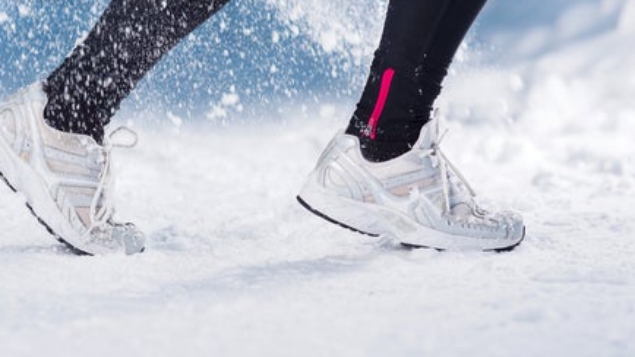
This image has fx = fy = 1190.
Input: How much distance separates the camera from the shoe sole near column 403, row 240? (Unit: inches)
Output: 56.7 inches
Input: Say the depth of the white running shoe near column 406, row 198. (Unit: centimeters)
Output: 143.4 centimeters
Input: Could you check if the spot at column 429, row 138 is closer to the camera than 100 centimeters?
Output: No
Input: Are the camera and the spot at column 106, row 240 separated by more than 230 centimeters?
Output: No
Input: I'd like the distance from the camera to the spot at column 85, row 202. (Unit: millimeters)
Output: 1436 millimeters
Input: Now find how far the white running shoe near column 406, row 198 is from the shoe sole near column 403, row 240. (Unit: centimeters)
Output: 5.3 centimeters
